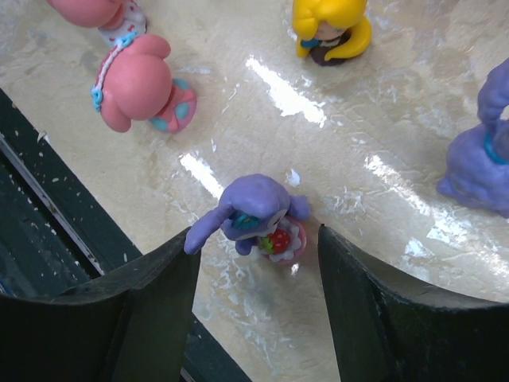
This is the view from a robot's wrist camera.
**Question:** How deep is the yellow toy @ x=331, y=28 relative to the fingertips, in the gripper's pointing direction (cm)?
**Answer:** roughly 7.5 centimeters

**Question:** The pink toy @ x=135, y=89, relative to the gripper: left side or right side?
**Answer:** left

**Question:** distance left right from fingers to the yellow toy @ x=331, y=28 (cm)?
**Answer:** right 3.5 centimeters

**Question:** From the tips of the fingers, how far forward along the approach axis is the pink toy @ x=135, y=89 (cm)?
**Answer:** roughly 6.7 centimeters

